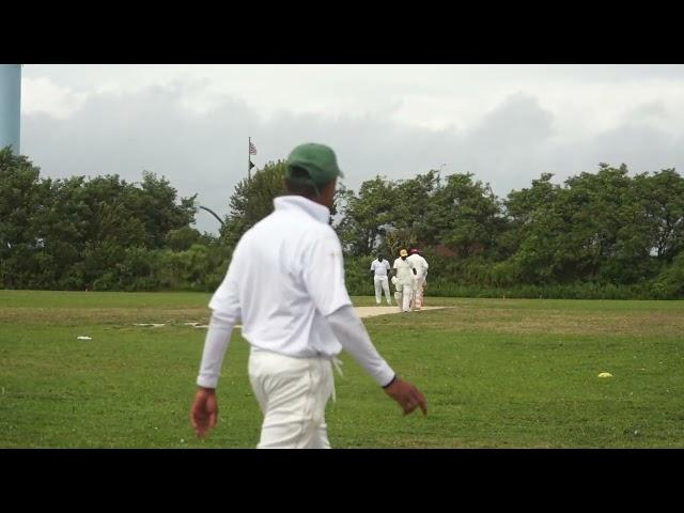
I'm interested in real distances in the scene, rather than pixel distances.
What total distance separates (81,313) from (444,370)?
17316 mm

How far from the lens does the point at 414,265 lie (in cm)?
3166

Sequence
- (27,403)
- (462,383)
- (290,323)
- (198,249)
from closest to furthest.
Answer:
(290,323) < (27,403) < (462,383) < (198,249)

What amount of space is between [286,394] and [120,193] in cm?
6646

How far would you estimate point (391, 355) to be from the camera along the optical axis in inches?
746

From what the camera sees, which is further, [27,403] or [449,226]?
[449,226]

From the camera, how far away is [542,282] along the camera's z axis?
63656 mm

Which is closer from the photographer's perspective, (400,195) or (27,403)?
(27,403)

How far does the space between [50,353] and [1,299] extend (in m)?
23.8

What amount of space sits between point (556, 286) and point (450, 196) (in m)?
10.1

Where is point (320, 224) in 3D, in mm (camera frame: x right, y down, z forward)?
(-96, -138, 5051)

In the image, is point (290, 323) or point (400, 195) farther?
point (400, 195)

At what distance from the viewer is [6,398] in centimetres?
1324

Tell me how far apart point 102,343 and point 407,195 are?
4804cm

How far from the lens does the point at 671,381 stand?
15.5 meters

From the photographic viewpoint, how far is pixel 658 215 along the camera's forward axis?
214 feet

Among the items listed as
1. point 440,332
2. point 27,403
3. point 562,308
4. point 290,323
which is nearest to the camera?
point 290,323

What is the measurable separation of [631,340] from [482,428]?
12.0 m

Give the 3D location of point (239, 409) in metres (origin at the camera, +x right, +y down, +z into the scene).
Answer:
(-1.10, 1.65, 12.38)

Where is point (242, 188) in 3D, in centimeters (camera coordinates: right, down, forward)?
(-568, -385, 6544)

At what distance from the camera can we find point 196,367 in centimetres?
1706

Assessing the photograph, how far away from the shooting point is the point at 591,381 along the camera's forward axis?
1552 cm

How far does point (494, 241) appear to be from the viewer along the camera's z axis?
221ft
